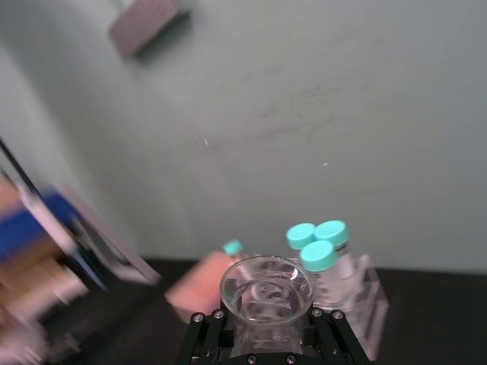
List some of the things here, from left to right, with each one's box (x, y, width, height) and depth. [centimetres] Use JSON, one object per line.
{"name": "blue object", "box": [0, 190, 81, 73], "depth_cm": 56.5}
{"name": "pink block", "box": [109, 0, 71, 56], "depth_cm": 71.6}
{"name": "pink block", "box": [165, 252, 69, 70], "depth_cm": 44.3}
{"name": "bottle with teal cap", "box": [222, 240, 26, 23], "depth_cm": 37.3}
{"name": "blue object", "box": [286, 223, 29, 26], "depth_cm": 33.0}
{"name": "bottle with teal cap", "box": [300, 240, 43, 69], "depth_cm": 28.1}
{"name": "blue object", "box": [300, 240, 37, 31], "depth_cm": 28.3}
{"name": "bottle with teal cap", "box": [314, 221, 41, 58], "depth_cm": 30.6}

